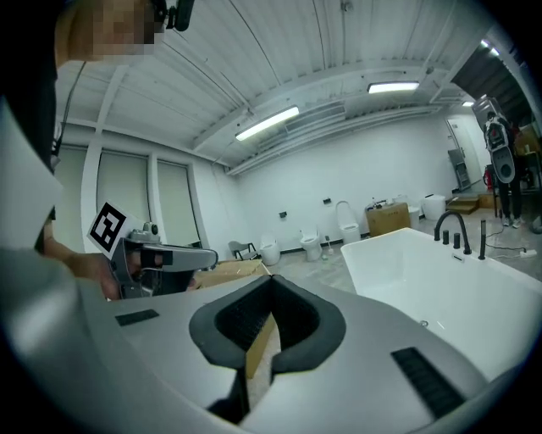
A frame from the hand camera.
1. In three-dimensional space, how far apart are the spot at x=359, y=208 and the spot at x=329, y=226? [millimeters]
Approximately 823 millimeters.
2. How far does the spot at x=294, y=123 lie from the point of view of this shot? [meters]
Approximately 2.284 meters.
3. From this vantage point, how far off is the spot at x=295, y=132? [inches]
Approximately 100.0 inches.
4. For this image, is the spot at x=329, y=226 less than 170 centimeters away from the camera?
No.
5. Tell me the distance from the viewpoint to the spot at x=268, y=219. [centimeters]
Approximately 352.1 centimeters.
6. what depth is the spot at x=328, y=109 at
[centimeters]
Approximately 197.7 centimeters.
